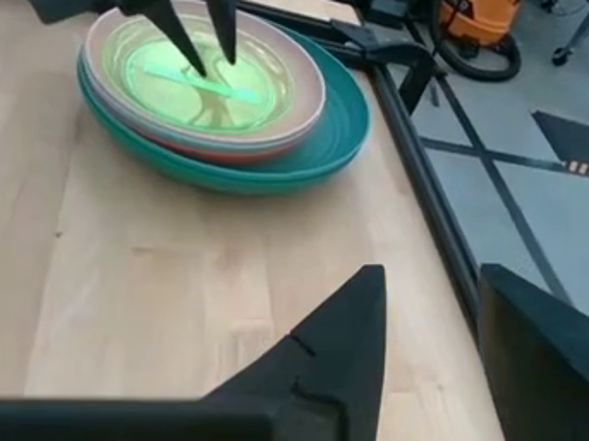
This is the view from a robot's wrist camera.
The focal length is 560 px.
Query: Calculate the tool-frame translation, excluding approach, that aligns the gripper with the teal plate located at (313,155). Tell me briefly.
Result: It's 6.5 centimeters to the left and 8.5 centimeters down.
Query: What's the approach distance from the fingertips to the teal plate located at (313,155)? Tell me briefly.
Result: 36.7 centimeters.
